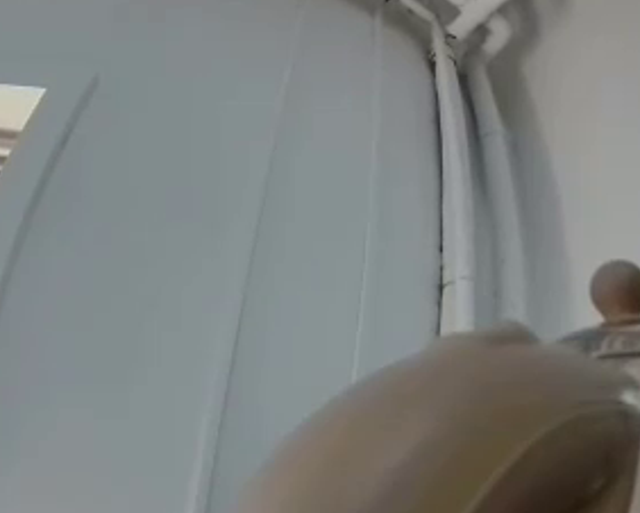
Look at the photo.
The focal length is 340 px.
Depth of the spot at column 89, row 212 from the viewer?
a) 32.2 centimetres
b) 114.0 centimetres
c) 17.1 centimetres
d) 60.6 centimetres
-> d
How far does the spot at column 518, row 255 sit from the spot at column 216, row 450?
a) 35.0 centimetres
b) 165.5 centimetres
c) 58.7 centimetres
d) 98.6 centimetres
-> d
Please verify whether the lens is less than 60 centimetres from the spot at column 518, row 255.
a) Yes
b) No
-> b
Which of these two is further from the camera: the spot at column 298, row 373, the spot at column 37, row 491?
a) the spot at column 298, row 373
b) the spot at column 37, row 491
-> a
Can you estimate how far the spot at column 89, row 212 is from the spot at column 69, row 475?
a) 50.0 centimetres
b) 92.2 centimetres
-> a
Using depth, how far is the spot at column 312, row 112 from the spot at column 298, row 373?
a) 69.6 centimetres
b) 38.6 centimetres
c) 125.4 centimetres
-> a
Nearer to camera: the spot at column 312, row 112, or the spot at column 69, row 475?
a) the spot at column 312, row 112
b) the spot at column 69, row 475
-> b
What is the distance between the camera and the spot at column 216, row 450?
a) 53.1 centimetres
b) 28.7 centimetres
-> a
